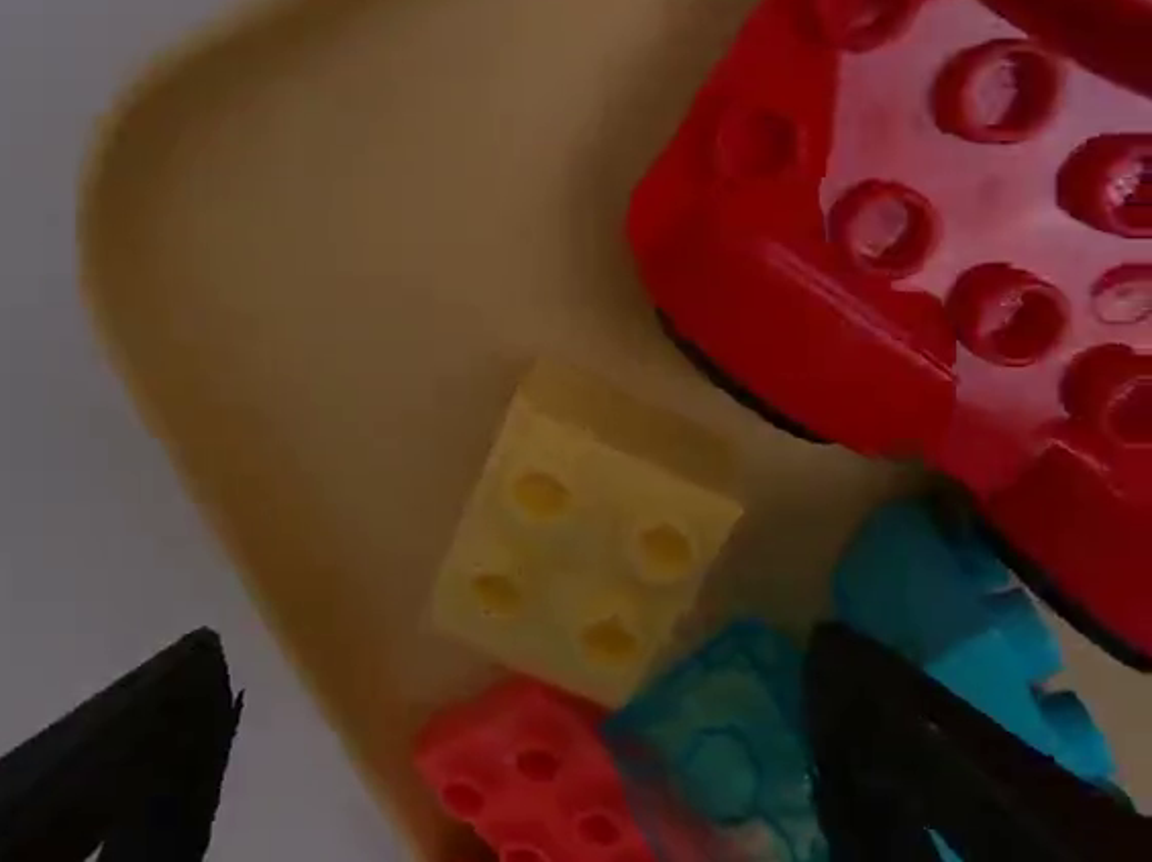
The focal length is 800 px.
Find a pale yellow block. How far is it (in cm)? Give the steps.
Pixel: (569, 536)
Edge pixels: (528, 673), (650, 406)
Apparent size = √((650 − 528)² + (673 − 406)²) = 294 px
Physical size ≈ 4.4 cm
Depth = focal length × physical size ÷ apparent size = 800 × 4.4 ÷ 294 = 12.0 cm
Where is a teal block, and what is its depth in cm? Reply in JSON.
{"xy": [722, 738], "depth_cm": 12.2}
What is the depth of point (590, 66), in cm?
10.4
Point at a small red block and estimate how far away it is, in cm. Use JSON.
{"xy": [529, 771], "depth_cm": 13.3}
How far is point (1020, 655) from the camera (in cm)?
8.8
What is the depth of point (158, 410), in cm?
13.6
